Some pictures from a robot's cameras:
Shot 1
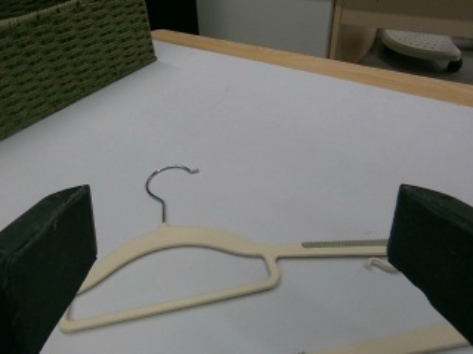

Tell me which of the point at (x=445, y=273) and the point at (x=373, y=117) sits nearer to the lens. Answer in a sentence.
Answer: The point at (x=445, y=273) is closer to the camera.
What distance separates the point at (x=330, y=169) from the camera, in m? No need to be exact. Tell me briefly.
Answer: Depth: 0.30 m.
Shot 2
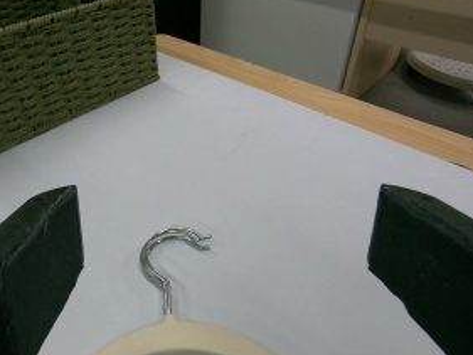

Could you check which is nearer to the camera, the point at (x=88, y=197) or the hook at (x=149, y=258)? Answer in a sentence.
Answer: The nearer one is the hook at (x=149, y=258).
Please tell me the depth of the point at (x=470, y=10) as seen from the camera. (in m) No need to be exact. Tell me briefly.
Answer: 1.20 m or so.
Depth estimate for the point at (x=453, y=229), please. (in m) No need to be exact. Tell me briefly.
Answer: About 0.08 m from the camera.
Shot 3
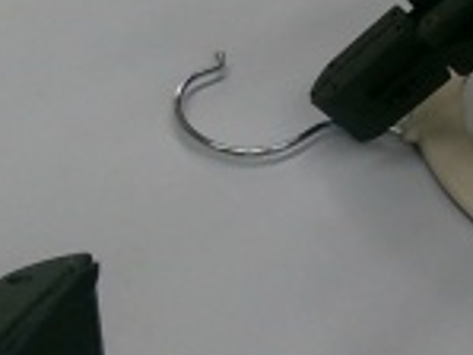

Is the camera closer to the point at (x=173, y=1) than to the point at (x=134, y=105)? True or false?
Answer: False.
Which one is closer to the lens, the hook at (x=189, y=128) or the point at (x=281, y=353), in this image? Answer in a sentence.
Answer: The closer one is the point at (x=281, y=353).
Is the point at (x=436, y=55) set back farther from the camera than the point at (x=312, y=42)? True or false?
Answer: False.
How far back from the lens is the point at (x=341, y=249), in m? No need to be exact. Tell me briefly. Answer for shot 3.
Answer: Looks like 0.20 m.
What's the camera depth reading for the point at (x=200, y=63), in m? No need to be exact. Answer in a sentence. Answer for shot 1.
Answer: I'd say 0.50 m.
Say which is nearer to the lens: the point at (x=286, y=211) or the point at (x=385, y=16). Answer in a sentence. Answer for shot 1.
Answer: The closer one is the point at (x=286, y=211).
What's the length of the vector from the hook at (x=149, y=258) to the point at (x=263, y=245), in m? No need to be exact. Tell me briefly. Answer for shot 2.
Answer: Just about 0.09 m.
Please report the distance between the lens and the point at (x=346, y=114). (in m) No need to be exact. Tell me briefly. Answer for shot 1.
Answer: Approximately 0.37 m.
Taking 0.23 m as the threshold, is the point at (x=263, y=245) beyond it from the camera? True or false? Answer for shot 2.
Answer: True.
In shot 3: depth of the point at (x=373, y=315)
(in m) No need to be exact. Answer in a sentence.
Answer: It's about 0.18 m away.
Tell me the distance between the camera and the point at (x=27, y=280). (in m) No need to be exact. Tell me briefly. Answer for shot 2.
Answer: Estimated at 0.07 m.
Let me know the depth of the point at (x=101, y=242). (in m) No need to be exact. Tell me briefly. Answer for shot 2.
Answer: About 0.29 m from the camera.
